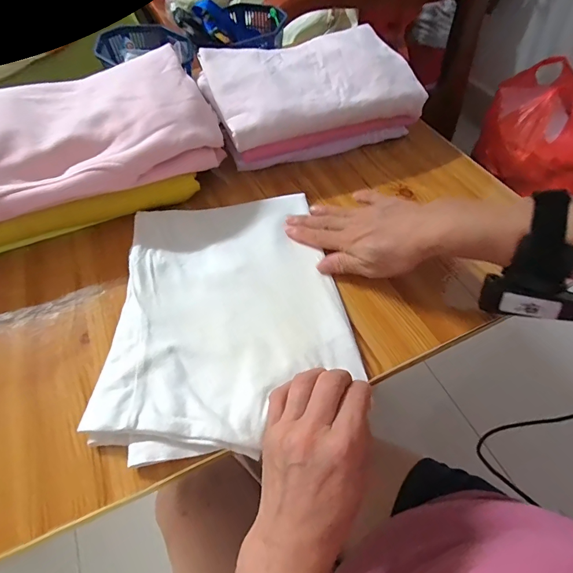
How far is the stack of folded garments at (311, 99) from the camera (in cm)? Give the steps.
Edges: (215, 110), (419, 81)
True span ≈ 27.9 cm
Span in pixels = √((419 - 215)² + (110 - 81)²) = 206 px
Focal length ≈ 360 px
Distance = focal length × true span / span in pixels = 360 × 27.9 / 206 = 48.8 cm
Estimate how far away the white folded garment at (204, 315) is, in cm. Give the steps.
Edges: (97, 380), (366, 378)
True span ≈ 25.0 cm
Span in pixels = √((366 - 97)² + (380 - 378)²) = 269 px
Distance = focal length × true span / span in pixels = 360 × 25.0 / 269 = 33.5 cm
